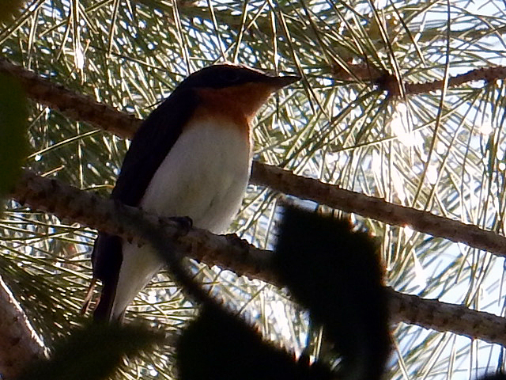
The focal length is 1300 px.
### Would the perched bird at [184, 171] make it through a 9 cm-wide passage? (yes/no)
Yes

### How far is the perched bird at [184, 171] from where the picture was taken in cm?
54.3 cm

